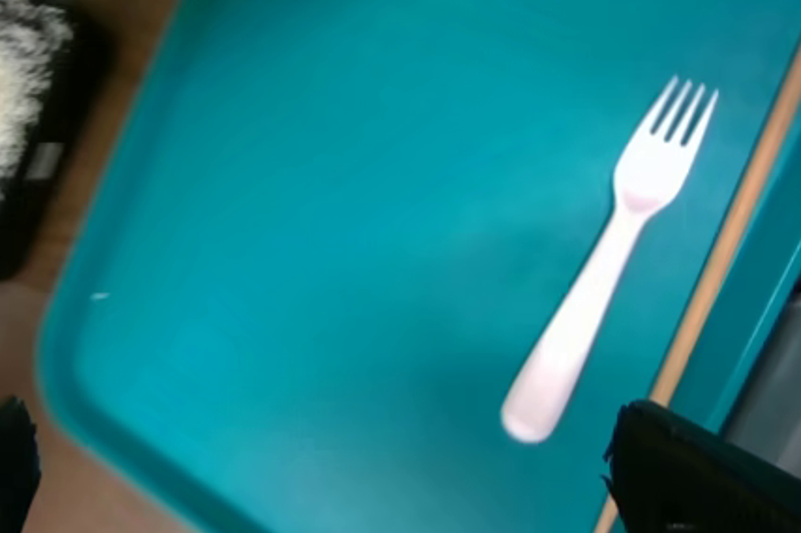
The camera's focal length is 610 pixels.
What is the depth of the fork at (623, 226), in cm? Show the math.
Real size ≈ 15.6 cm
Edges: (518, 437), (687, 98)
Size in pixels = √((687 - 518)² + (437 - 98)²) = 379 px
Depth = focal length · real size / size in pixels = 610 · 15.6 / 379 = 25.1 cm
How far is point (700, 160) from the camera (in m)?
0.244
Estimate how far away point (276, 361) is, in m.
0.302
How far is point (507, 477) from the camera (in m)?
0.259
